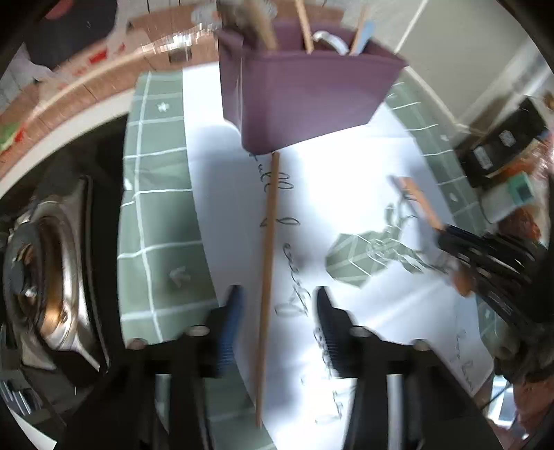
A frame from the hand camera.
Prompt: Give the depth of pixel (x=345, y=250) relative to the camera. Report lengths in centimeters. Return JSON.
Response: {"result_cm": 17.8}

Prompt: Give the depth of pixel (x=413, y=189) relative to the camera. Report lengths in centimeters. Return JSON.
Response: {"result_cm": 19.0}

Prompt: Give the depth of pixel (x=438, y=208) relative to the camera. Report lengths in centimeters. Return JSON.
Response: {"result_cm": 21.5}

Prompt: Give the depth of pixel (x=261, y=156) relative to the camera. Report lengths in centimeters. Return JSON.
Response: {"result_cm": 19.3}

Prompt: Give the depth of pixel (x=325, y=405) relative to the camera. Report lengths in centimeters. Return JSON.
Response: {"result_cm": 13.3}

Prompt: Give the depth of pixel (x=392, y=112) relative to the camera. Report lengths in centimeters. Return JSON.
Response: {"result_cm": 25.9}

